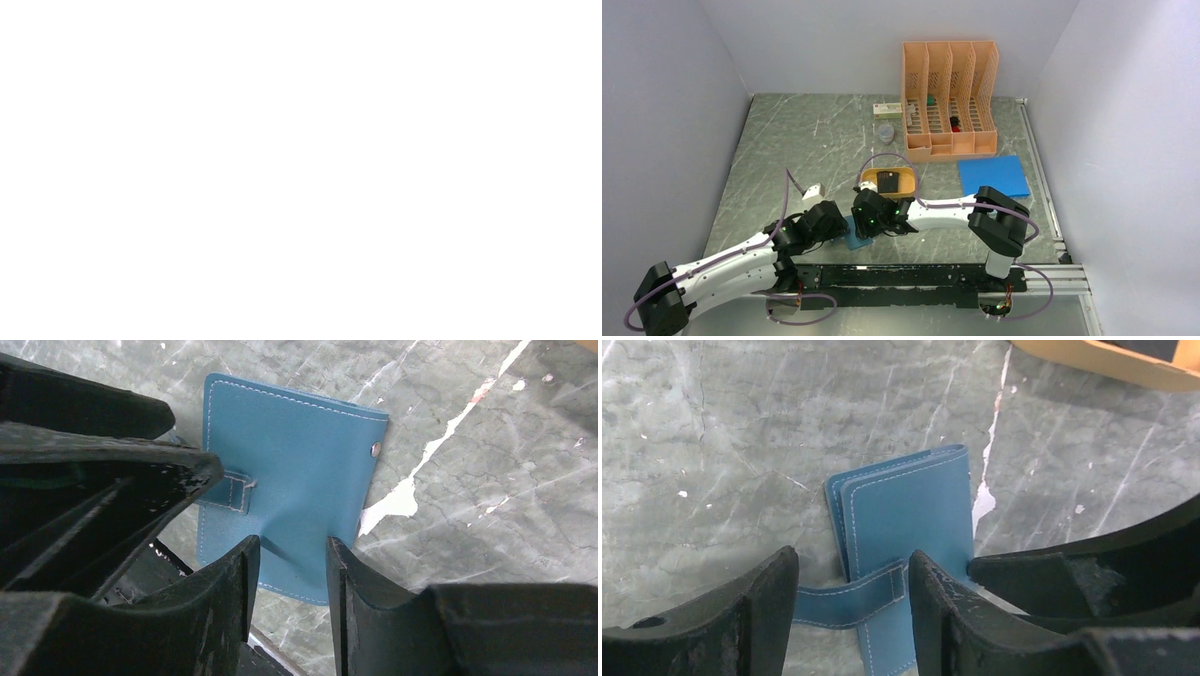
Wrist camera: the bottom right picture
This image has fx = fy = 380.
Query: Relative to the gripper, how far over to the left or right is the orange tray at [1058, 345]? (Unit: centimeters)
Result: 9.6cm to the right, more or less.
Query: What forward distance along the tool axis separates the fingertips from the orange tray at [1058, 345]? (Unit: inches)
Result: Still 3.6in.
